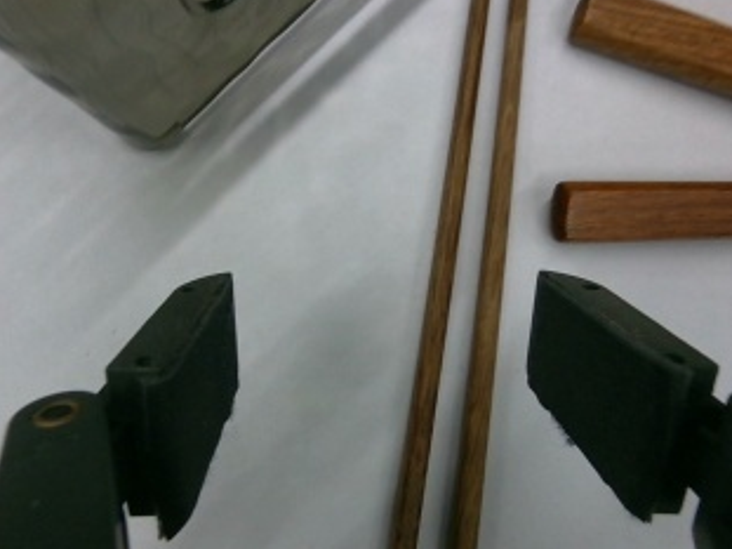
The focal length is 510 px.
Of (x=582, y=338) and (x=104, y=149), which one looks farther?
(x=104, y=149)

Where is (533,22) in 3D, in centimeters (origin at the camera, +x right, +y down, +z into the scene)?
(4.9, -7.4, 15.1)

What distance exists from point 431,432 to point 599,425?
6.4 cm

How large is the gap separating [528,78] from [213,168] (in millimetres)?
95

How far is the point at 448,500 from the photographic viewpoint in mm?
140

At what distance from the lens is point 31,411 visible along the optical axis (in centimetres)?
6.2

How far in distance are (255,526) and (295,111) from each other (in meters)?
0.117

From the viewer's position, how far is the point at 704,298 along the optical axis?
145 mm

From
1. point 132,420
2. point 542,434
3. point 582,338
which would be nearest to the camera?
point 132,420

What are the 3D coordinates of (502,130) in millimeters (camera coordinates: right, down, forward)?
(39, -41, 146)

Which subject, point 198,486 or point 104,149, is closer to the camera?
point 198,486

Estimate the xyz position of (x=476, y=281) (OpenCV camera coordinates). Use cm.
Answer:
(3.1, 0.2, 14.5)

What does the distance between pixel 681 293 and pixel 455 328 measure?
64 mm

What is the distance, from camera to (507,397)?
142 millimetres

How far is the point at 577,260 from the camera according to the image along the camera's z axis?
0.146 m

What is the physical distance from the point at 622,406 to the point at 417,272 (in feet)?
0.245

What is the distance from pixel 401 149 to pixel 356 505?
100 millimetres

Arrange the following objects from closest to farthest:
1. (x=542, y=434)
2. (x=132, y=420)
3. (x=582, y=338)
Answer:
1. (x=132, y=420)
2. (x=582, y=338)
3. (x=542, y=434)

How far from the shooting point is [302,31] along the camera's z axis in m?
0.149

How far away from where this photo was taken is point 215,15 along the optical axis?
4.65 inches

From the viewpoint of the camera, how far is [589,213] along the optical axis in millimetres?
136

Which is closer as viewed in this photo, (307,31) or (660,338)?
(660,338)

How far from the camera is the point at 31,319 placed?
0.142m
